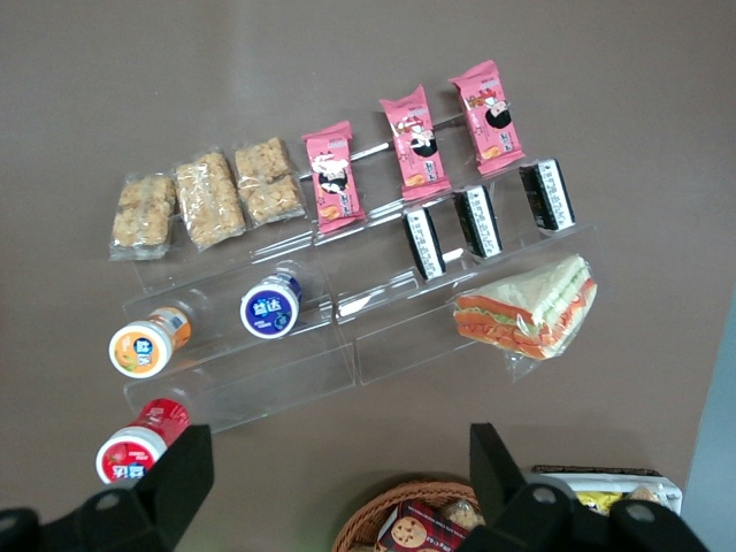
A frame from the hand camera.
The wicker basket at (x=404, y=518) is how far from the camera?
~58.0 centimetres
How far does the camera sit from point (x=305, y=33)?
~55.2 centimetres
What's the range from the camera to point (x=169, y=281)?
~59.0 centimetres
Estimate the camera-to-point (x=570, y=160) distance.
~59.4 centimetres
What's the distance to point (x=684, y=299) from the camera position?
~63.4 centimetres
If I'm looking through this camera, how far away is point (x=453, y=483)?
~61.2 centimetres
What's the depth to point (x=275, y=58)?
~55.4 centimetres
